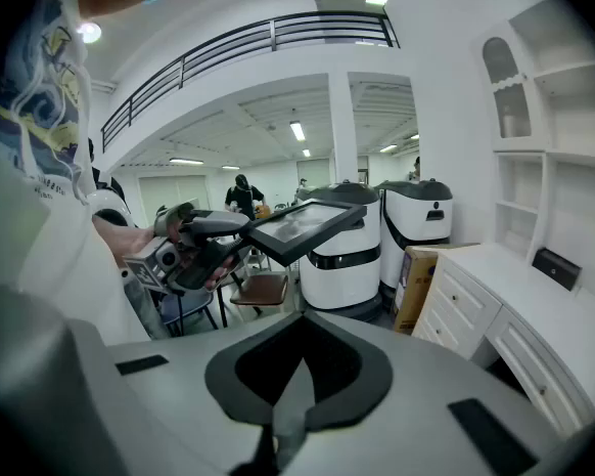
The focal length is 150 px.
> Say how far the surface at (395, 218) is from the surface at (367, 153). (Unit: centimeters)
About 446.5 cm
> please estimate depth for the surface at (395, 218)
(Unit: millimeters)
About 1004 mm
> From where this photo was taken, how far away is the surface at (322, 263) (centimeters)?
About 92.5 cm
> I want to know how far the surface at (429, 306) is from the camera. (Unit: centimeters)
About 61.2 cm
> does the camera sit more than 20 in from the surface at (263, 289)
Yes
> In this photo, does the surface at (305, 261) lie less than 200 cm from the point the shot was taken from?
Yes
